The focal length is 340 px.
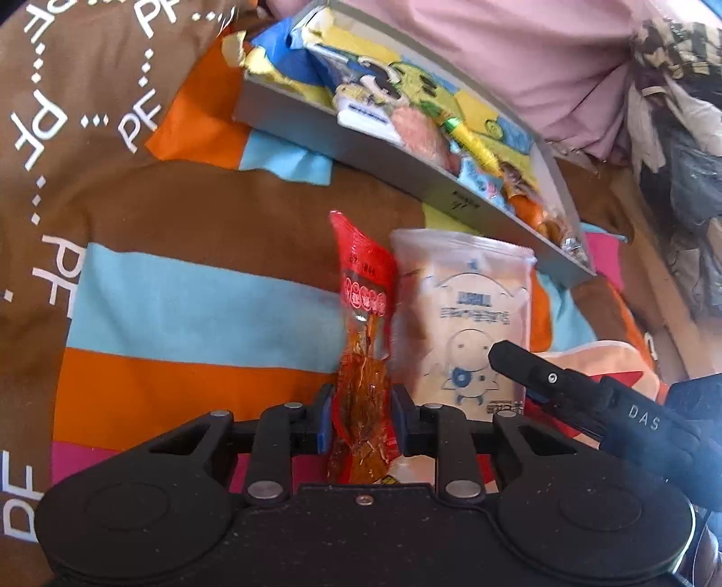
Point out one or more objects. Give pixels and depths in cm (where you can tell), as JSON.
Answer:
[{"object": "red spicy-snack packet", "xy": [364, 357]}, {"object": "grey box", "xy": [384, 149], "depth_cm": 19.0}, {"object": "striped bedspread", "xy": [190, 312], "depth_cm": 13.5}]

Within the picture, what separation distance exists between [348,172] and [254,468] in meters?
0.195

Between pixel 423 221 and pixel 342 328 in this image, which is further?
pixel 423 221

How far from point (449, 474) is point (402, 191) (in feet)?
0.649

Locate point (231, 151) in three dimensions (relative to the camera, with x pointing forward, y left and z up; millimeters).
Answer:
(182, 83, 99)

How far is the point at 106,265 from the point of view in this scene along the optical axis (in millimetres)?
116

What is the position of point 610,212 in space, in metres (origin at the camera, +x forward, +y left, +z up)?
(0.361, -0.339, 0.137)

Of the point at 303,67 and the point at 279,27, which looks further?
the point at 303,67

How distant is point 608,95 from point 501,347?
1.902 feet

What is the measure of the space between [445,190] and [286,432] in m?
0.189

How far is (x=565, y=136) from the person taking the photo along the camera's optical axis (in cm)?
43.9

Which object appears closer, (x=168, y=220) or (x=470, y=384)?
(x=168, y=220)

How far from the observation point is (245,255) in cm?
15.7

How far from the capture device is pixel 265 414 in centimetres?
9.1

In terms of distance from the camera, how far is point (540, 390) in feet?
0.545

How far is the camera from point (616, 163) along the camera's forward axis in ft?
1.604

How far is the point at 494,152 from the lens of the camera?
34.3 centimetres

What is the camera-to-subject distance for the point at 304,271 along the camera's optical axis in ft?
0.562
